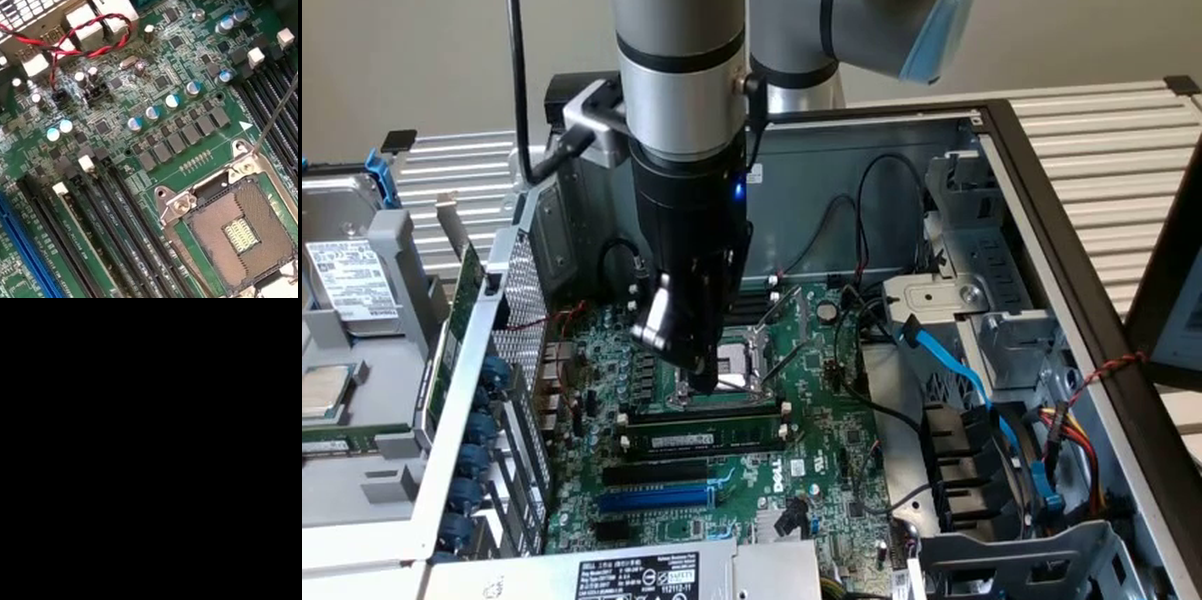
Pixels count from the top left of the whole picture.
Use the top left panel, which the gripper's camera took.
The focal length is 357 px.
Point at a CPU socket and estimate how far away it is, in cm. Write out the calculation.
Pixel: (240, 235)
Opposite edges: (188, 269), (296, 205)
Size in pixels = sqrt((296 - 188)**2 + (269 - 205)**2) = 126 px
Real size ~ 7.8 cm
Distance from the camera = focal length * real size / size in pixels = 357 * 7.8 / 126 = 22.1 cm
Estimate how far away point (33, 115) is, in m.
0.22
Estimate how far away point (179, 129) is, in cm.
22.1
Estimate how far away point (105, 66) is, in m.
0.22
